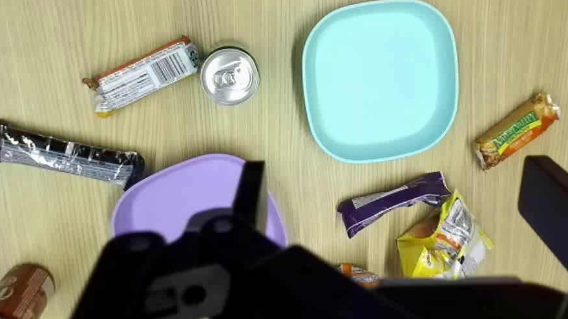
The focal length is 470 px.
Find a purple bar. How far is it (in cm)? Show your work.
Position in the image: (394, 201)
Opposite edges: (342, 221), (445, 184)
Size in the image = sqrt((445 - 342)^2 + (221 - 184)^2) = 109 px
True size: about 14.1 cm
Depth = focal length * true size / size in the image = 470 * 14.1 / 109 = 60.8 cm
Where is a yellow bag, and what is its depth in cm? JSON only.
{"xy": [437, 246], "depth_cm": 59.6}
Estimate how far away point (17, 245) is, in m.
0.54
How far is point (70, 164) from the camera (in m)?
0.51
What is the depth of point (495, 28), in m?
0.59
